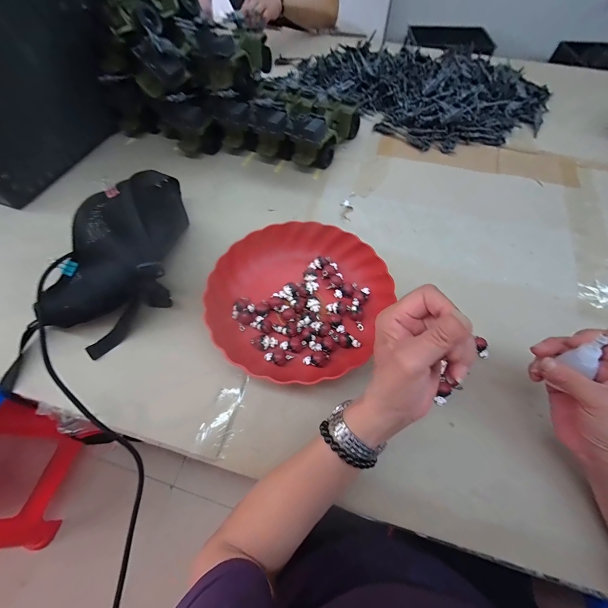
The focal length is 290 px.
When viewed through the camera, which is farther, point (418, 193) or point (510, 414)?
point (418, 193)

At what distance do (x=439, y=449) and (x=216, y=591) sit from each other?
255mm

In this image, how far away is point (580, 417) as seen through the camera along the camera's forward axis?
0.280m

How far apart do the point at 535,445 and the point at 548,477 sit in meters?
0.032

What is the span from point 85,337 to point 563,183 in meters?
0.885

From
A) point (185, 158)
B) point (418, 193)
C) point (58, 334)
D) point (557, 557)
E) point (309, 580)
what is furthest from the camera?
point (185, 158)

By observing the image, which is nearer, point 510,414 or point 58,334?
point 510,414

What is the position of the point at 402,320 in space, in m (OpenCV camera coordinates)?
(0.080, 0.014, 0.236)

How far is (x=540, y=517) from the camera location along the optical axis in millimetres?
306

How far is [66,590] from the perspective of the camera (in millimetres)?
850

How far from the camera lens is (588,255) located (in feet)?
1.580

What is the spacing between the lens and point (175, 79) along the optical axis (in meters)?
0.509

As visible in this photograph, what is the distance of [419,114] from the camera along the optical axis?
639mm

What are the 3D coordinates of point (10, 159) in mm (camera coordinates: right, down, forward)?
(-499, -245, 493)

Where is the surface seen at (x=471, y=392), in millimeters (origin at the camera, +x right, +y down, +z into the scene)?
(210, 111, 365)

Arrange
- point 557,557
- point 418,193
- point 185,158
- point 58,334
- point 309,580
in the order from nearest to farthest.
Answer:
point 557,557 < point 309,580 < point 58,334 < point 418,193 < point 185,158

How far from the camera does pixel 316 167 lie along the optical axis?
1.918 ft

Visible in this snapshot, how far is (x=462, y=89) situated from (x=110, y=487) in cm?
152.2

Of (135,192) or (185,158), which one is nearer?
(135,192)

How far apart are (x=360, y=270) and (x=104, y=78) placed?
0.619 metres

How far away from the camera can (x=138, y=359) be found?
38.5cm

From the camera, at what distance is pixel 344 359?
370 mm

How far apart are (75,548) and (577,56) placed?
345.1 cm
